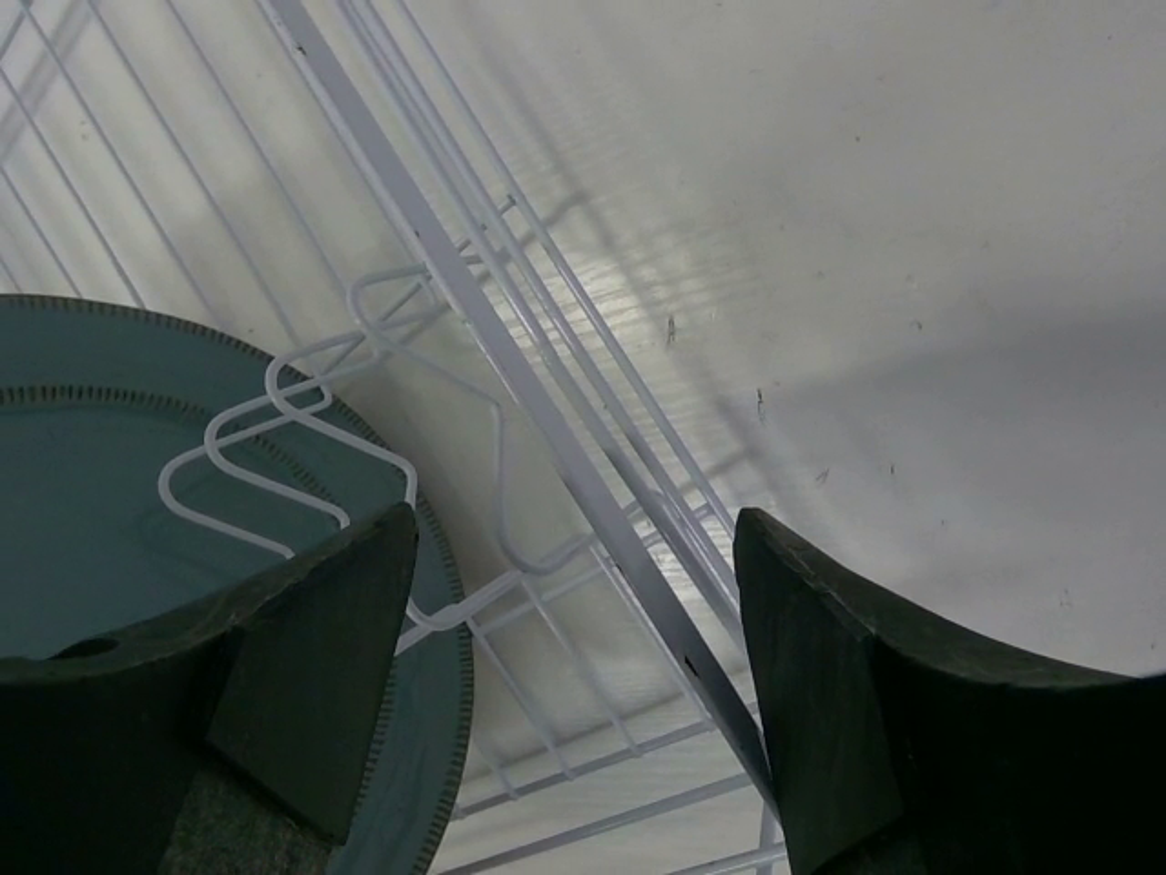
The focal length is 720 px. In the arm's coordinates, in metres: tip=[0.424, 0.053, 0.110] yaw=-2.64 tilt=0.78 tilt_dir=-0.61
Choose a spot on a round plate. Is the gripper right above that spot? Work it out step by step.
Round plate: pixel (112, 391)
Where the gripper would land: (700, 439)
Offset right in the picture ≈ -0.177 m
Offset up in the picture ≈ 0.016 m
Picture right, in the arm's axes = (cos(yaw), sin(yaw)) = (cos(-2.64), sin(-2.64)) = (-0.877, -0.481)
Picture up, in the arm's axes = (-sin(yaw), cos(yaw)) = (0.481, -0.877)
Move = offset right * picture right + offset up * picture up = -0.177 * (-0.877, -0.481) + 0.016 * (0.481, -0.877) = (0.163, 0.071) m
Goal = tip + move = (0.424, 0.053) + (0.163, 0.071) = (0.587, 0.124) m
Length of the move = sqrt(0.163^2 + 0.071^2) = 0.178 m
Lined up (within 0.02 m)? 0.178 >= 0.02, so no
